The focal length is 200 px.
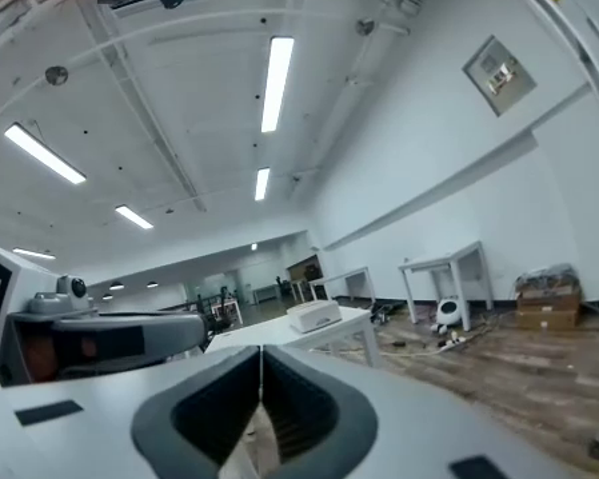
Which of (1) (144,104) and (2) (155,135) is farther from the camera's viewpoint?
(2) (155,135)

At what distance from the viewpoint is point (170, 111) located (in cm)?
205.9

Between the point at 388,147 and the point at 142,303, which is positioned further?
the point at 142,303

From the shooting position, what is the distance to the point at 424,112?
188.5 centimetres

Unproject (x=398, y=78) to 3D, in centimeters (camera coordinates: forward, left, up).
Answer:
(197.0, -123.2, 188.4)

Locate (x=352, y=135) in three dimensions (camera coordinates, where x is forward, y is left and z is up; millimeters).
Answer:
(3093, -899, 1674)

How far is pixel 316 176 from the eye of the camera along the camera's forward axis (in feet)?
15.24

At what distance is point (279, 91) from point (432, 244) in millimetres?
2538

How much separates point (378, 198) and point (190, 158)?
125.91 inches

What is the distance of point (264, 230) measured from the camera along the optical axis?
5.30 m

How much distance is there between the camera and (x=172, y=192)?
387.2cm

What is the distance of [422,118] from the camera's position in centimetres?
194.1

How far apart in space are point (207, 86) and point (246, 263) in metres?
4.56

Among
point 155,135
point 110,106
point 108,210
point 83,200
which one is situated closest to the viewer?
point 110,106

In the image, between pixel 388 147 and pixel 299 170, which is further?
pixel 299 170

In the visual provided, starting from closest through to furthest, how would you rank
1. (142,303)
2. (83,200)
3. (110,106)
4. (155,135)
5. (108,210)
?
(110,106) → (155,135) → (83,200) → (108,210) → (142,303)

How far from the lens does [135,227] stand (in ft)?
13.57

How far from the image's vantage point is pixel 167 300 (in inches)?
184.95

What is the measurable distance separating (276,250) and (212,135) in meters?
3.95

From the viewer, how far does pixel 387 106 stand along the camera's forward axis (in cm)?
229.3

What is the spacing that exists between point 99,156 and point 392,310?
5223 millimetres

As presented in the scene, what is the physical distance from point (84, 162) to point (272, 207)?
4.38m

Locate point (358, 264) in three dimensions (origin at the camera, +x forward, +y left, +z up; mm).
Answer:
(4210, -1233, -523)
